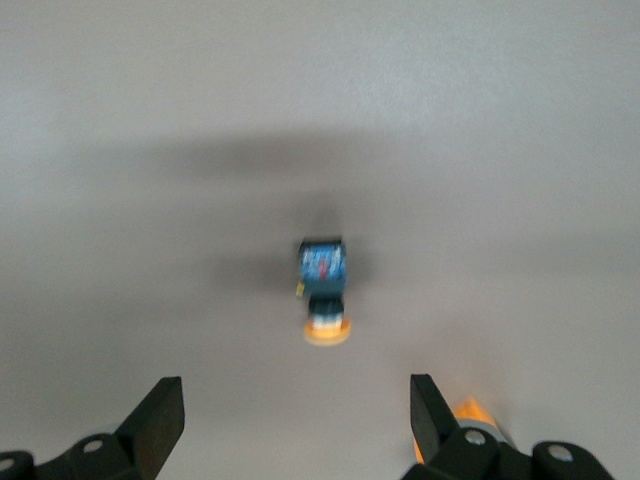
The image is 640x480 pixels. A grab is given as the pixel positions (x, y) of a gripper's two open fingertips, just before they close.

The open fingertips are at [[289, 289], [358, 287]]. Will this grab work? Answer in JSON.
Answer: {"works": true}

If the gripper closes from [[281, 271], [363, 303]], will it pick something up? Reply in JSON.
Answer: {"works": true}

